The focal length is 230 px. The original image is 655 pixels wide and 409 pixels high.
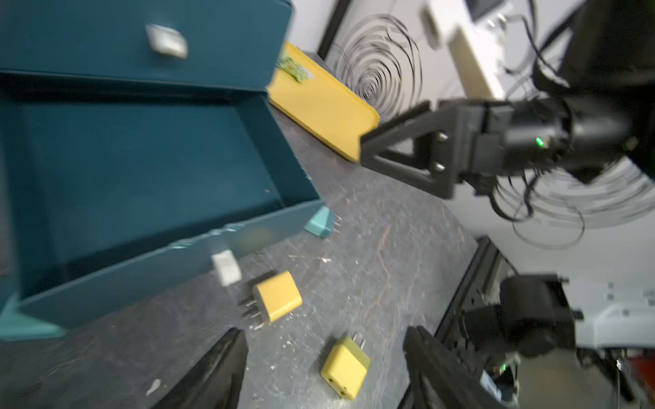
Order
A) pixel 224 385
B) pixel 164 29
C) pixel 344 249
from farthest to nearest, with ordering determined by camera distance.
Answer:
pixel 344 249, pixel 164 29, pixel 224 385

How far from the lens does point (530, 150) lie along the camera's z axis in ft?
0.579

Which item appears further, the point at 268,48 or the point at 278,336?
the point at 278,336

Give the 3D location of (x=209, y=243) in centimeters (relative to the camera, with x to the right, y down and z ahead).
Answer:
(-7.7, 2.3, 15.2)

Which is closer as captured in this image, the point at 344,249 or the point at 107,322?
the point at 107,322

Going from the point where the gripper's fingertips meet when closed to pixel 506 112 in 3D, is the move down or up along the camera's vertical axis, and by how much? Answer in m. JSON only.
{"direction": "up", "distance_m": 0.110}

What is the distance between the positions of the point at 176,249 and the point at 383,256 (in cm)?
33.5

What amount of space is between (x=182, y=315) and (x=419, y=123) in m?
0.275

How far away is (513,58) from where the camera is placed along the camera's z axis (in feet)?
1.582

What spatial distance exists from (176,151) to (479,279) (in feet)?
1.908

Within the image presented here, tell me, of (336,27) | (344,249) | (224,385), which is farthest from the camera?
(336,27)

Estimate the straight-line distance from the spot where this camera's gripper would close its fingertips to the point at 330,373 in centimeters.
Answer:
18.9

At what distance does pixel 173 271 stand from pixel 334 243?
0.242 meters

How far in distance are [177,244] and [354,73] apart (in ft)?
2.490

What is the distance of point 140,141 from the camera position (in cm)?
21.8

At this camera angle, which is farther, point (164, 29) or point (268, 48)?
point (268, 48)

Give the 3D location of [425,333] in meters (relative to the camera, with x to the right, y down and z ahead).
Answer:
(0.038, 0.045, 0.087)

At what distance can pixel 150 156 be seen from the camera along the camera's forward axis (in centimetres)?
21.7

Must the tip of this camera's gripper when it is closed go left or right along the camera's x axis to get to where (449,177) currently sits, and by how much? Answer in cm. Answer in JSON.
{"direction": "right", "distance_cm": 9.5}

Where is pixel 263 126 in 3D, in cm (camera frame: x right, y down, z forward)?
(-6.9, -8.5, 25.8)

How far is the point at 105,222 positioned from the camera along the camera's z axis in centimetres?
17.6

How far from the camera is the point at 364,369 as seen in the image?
10.30 inches

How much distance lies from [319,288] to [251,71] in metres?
0.253

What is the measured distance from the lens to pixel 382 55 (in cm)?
66.2

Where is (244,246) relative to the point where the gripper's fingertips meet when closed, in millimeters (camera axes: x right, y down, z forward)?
(-69, -19, 100)

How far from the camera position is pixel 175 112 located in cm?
25.2

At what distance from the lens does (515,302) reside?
1.035ft
